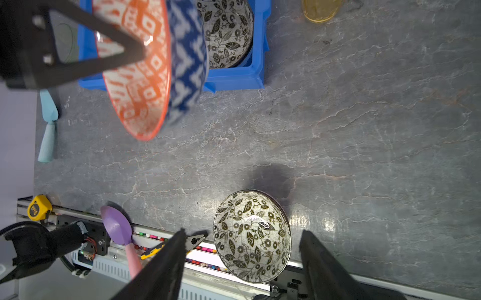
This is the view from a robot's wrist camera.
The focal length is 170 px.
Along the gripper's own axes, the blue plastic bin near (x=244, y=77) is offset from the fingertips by 0.5 cm right, 6.0 cm up and 18.3 cm forward.
